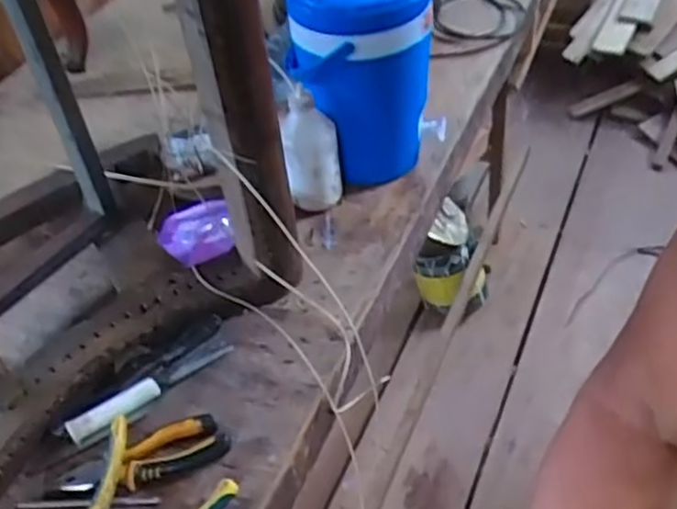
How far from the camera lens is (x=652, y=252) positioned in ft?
5.467

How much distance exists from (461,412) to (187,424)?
0.860 meters

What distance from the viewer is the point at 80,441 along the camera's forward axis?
2.280 feet

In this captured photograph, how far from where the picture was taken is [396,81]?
2.883ft

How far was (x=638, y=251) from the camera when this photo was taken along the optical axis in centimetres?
165.5

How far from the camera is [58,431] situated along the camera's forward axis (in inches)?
27.85

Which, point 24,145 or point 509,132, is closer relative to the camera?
point 24,145

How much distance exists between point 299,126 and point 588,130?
1.323 m

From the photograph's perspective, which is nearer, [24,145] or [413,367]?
[24,145]

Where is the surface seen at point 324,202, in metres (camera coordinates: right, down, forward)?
(-0.018, -0.067, 0.906)

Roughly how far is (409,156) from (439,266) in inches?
16.91

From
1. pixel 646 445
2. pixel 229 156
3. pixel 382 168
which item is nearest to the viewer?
pixel 646 445

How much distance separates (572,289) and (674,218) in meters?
0.410

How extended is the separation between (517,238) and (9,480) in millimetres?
1280

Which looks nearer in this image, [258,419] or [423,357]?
[258,419]

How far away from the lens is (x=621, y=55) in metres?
1.888

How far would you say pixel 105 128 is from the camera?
1099 mm

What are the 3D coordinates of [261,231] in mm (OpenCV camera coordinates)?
(-80, -23, 728)

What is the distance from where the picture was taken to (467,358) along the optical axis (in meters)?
1.470

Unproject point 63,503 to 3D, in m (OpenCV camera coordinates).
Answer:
(-0.260, 0.235, 0.659)

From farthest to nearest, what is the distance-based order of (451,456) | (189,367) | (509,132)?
(509,132) → (451,456) → (189,367)

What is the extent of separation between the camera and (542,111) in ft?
6.089

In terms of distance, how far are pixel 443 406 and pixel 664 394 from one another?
3.551 ft
